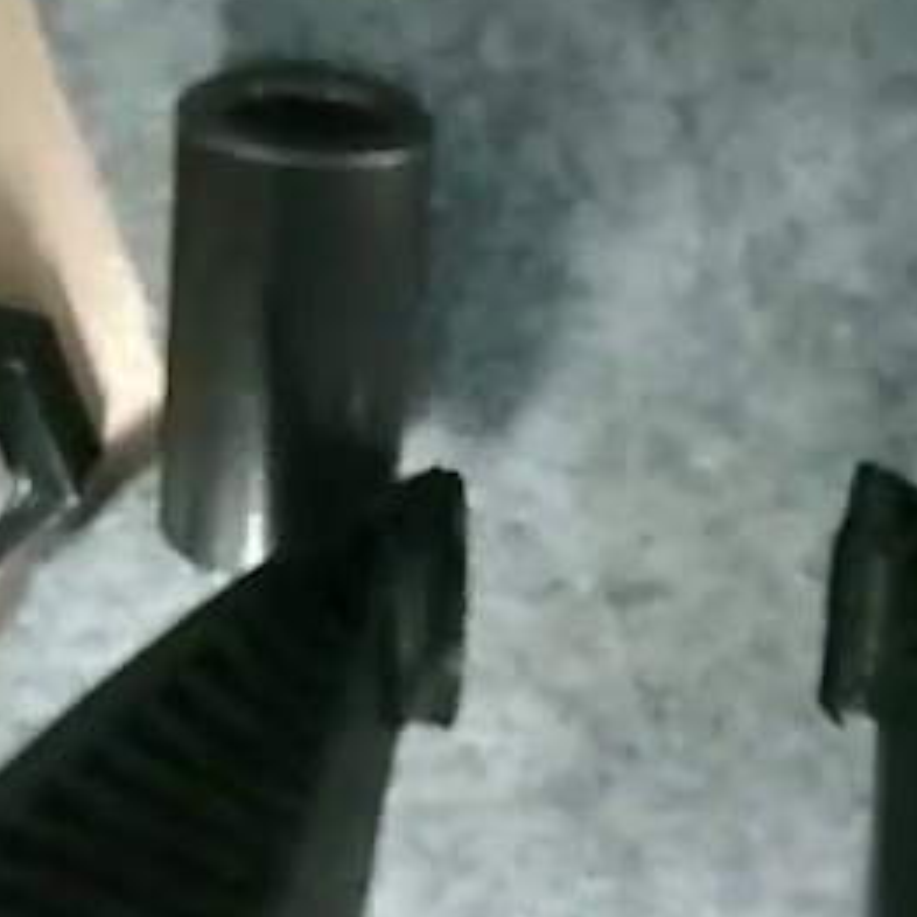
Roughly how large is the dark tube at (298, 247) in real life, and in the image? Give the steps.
Actual span ≈ 3.5 cm
Edges: (284, 547), (307, 65)
Apparent span = √((307 − 284)² + (547 − 65)²) = 483 px
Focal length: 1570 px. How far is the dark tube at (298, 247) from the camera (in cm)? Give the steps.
Distance = focal length × actual span / apparent span = 1570 × 3.5 / 483 = 11.4 cm
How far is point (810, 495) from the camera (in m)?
0.127
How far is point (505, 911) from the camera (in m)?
0.145
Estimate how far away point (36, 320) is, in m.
0.123
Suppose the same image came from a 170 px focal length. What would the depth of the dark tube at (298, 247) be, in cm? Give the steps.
Distance = focal length × actual span / apparent span = 170 × 3.5 / 483 = 1.2 cm
